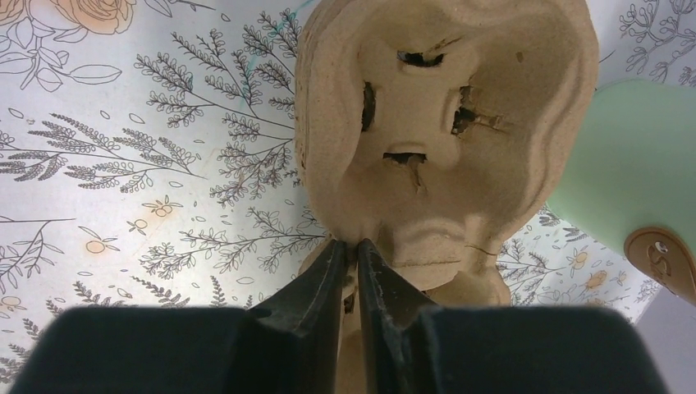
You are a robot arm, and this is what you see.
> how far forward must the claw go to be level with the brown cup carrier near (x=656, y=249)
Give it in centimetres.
1.1 cm.
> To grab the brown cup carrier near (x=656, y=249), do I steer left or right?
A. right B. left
A
